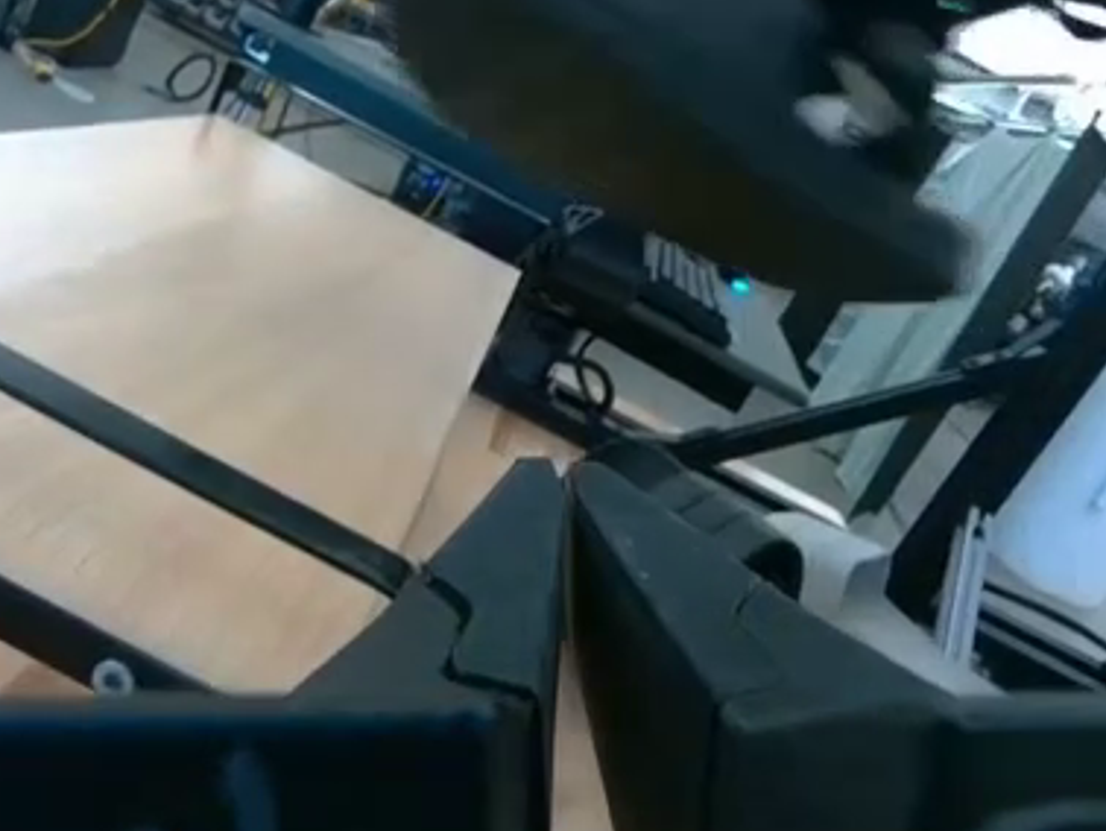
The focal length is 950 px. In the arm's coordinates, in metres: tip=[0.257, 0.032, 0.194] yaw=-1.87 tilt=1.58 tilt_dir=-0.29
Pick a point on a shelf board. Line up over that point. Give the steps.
Shelf board: at (59, 355)
Spot straight below the gripper: below the image
Error right in the image ≈ -0.089 m
Error up in the image ≈ 0.119 m
Image right, in the arm's axes = (cos(yaw), sin(yaw)) = (cos(-1.87), sin(-1.87)) = (-0.295, -0.956)
Image up, in the arm's axes = (-sin(yaw), cos(yaw)) = (0.956, -0.295)
Move = error right * image right + error up * image up = -0.089 * (-0.295, -0.956) + 0.119 * (0.956, -0.295) = (0.140, 0.050) m
New position = tip + move = (0.257, 0.032) + (0.140, 0.050) = (0.397, 0.082) m
Length of the move = sqrt(0.140^2 + 0.050^2) = 0.149 m
Lined up already (within 0.02 m)? 0.149 >= 0.02, so no
